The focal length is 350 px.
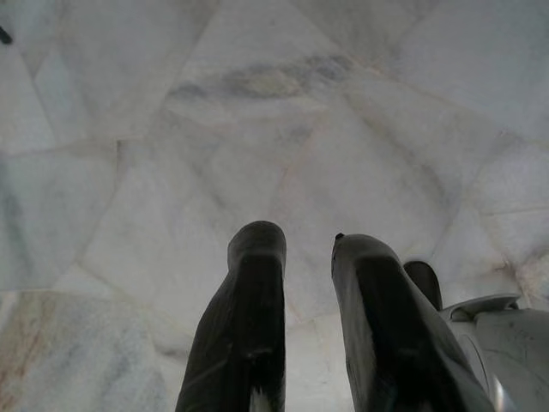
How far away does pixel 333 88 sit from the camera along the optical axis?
0.701m

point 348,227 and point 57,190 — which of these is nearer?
point 348,227

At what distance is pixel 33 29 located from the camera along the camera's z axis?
0.882 m

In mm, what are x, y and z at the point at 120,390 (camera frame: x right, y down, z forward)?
(-320, 382, 712)

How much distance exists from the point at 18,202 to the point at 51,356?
0.363 m

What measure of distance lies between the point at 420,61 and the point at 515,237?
37.7 cm

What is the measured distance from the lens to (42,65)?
2.839ft

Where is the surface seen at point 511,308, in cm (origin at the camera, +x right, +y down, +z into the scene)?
(22.4, 9.9, 32.7)

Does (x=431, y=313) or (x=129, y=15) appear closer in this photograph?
(x=431, y=313)

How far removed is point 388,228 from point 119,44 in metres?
0.749

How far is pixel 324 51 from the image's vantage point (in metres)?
0.712

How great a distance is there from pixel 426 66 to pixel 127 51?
67.0cm

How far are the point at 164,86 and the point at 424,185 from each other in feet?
1.938

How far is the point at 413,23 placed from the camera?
69.1cm

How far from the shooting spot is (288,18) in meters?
0.732

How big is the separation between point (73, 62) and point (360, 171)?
742 millimetres

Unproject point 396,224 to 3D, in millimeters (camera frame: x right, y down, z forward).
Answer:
(229, 38, 659)

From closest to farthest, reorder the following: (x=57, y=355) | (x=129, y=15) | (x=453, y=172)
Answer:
1. (x=453, y=172)
2. (x=57, y=355)
3. (x=129, y=15)

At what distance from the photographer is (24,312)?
76.8 cm

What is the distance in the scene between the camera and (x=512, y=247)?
626mm

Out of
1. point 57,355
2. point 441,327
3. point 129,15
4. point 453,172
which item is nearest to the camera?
point 441,327

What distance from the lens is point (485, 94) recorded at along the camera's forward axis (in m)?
0.658

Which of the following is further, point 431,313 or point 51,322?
point 51,322
